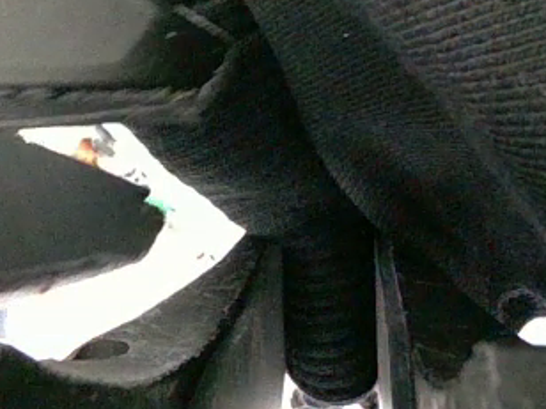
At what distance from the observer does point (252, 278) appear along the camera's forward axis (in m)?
0.103

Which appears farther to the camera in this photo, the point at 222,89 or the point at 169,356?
the point at 222,89

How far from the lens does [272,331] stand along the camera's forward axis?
0.340 ft

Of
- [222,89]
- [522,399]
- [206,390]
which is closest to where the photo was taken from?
[522,399]

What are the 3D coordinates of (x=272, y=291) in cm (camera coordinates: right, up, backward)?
(0.0, -1.2, -10.2)

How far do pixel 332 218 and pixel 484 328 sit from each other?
0.151ft

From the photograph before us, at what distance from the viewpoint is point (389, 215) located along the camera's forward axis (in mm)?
115

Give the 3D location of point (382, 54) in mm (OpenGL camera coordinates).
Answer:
(14, 20, -89)

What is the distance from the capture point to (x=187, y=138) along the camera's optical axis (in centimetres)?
11.5

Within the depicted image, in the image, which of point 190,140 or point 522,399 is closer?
point 522,399

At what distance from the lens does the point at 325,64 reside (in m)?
0.098

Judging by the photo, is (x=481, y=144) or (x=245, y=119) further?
(x=245, y=119)

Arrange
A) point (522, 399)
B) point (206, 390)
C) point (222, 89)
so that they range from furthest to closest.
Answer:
point (222, 89)
point (206, 390)
point (522, 399)

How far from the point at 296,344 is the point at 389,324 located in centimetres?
4.3

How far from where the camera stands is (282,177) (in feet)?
0.391

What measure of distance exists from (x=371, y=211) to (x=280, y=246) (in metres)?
0.017

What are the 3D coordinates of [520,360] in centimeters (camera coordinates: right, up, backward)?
(1.2, -0.8, -3.3)

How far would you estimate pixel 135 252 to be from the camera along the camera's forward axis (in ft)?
0.407

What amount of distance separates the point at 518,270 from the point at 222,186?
2.01 inches

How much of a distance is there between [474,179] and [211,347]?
0.041 metres

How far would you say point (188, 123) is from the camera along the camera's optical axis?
112 millimetres

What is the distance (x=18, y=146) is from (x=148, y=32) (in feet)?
0.143

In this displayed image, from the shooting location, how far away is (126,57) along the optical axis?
8.8 centimetres
